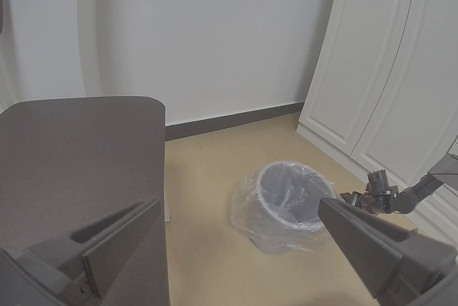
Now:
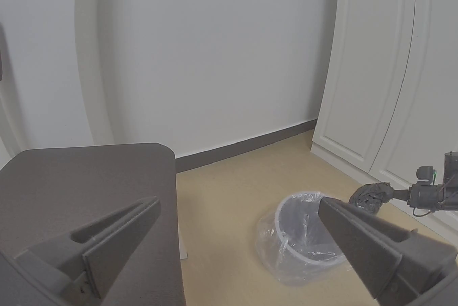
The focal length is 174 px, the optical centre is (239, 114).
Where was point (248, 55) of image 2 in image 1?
[243, 30]
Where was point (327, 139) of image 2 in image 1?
[313, 120]
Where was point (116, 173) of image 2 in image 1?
[109, 118]
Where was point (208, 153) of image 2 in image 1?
[196, 124]
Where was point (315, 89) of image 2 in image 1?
[306, 72]
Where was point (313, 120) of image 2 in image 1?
[301, 102]
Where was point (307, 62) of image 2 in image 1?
[300, 45]
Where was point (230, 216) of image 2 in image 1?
[214, 184]
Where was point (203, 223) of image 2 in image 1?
[188, 190]
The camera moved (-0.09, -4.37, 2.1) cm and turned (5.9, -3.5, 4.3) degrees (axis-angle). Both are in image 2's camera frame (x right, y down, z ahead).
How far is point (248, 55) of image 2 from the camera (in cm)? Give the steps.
Same point in image 1: (243, 30)
Lens distortion: too large to triangulate
Depth ≈ 83.9 cm
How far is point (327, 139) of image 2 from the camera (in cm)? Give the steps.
Same point in image 1: (313, 120)
Lens distortion: too large to triangulate
Depth ≈ 98.2 cm
